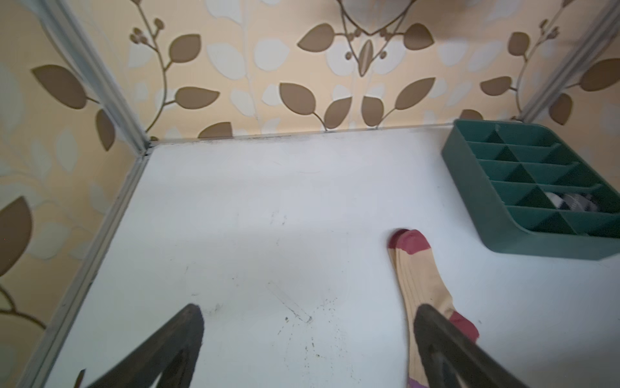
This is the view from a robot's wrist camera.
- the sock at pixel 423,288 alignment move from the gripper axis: Right 19 centimeters, then down 21 centimeters.
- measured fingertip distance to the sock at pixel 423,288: 34 centimeters.
